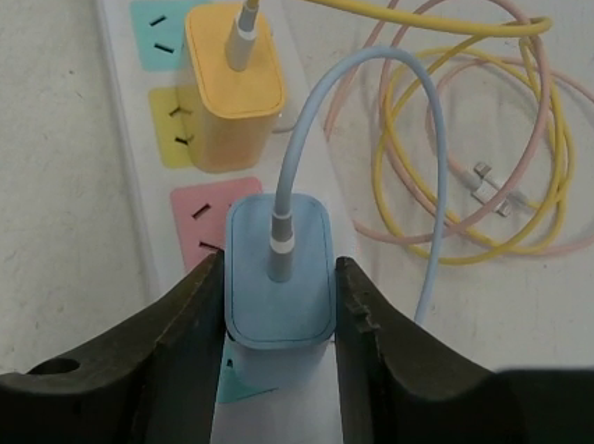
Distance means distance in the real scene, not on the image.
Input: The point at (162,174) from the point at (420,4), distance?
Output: It's about 18.5 centimetres.
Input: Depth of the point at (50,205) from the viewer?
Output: I'd estimate 21.2 centimetres.
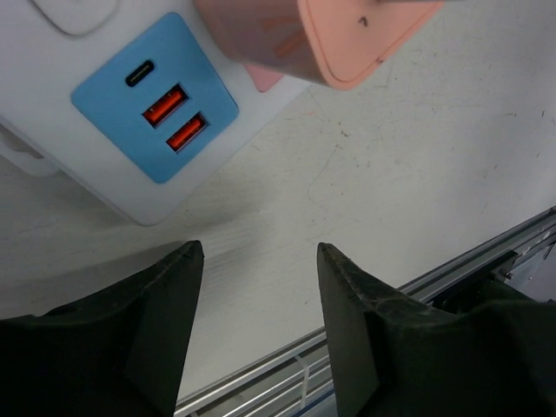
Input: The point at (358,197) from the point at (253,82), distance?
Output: It's about 13.1 centimetres.
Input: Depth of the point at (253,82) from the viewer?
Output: I'd estimate 10.3 centimetres.
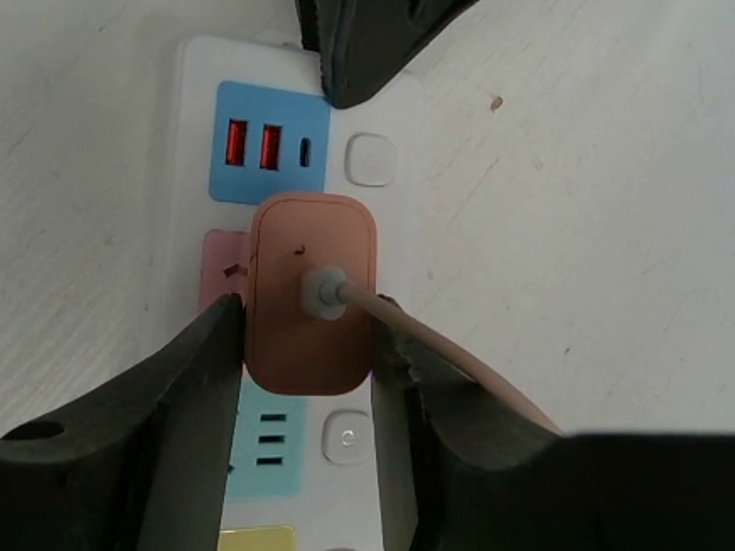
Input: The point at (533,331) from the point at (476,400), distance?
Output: It's about 17.9 centimetres.
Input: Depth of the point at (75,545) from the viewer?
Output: I'd estimate 5.7 centimetres.
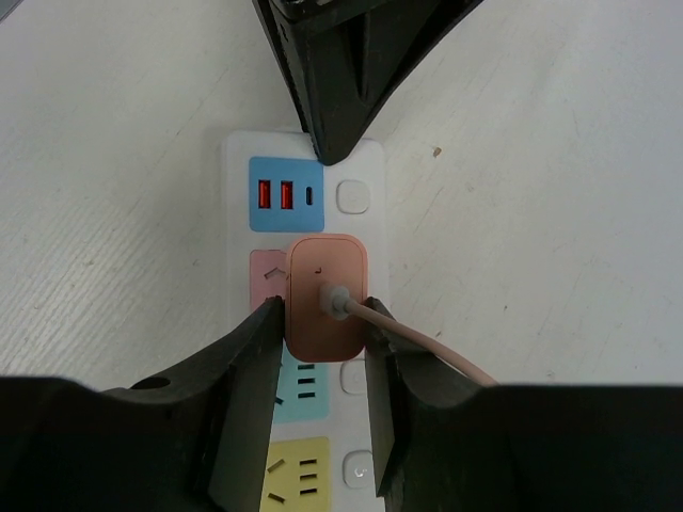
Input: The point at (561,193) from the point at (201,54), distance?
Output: It's about 23.0 centimetres.
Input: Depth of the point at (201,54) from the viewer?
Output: I'd estimate 21.2 centimetres.
